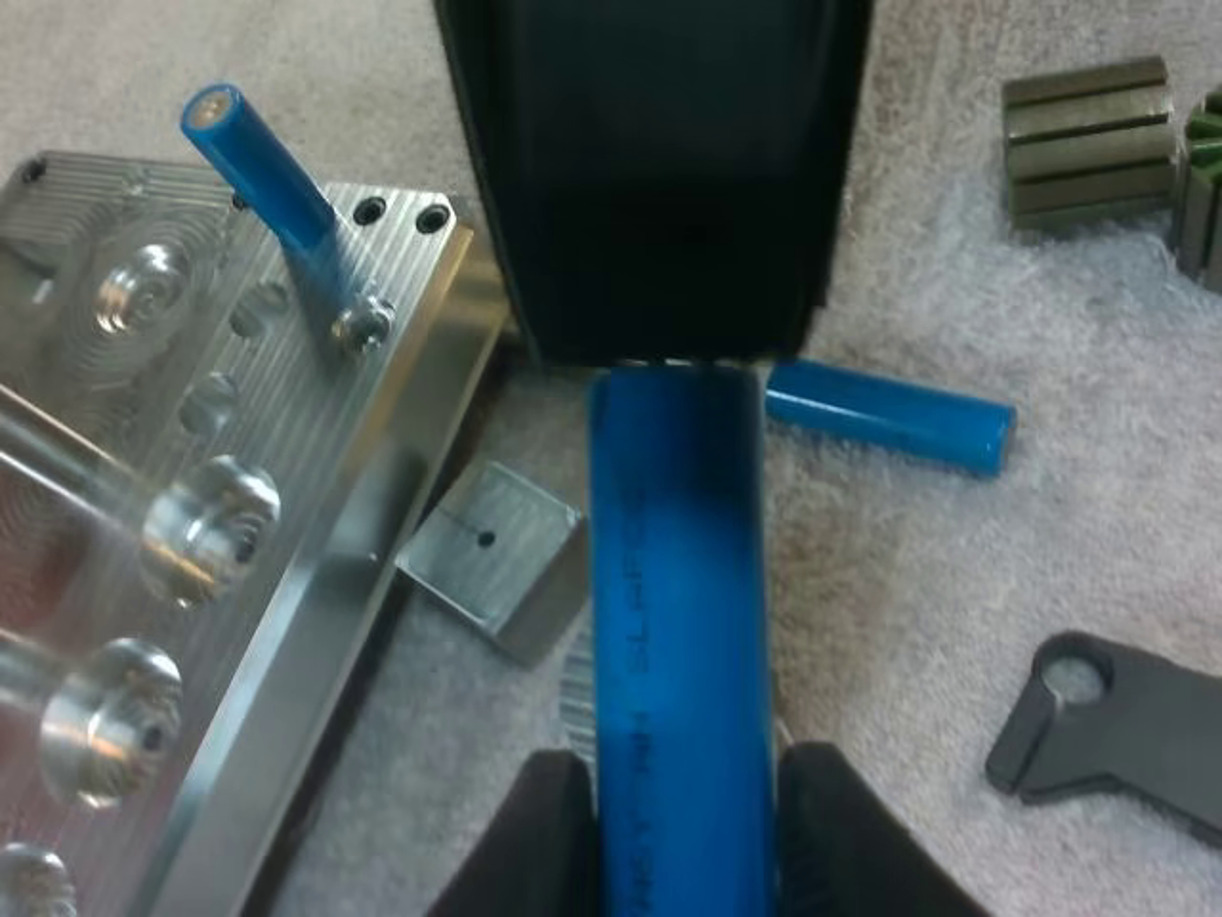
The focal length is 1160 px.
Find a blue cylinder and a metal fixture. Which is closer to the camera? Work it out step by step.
Blue cylinder: at (676, 430), depth ≈ 9.7 cm
Metal fixture: at (1089, 132), depth ≈ 30.1 cm
Depths: 9.7 < 30.1
Answer: blue cylinder
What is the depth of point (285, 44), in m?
0.478
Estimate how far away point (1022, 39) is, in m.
0.363
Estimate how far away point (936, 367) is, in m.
0.323
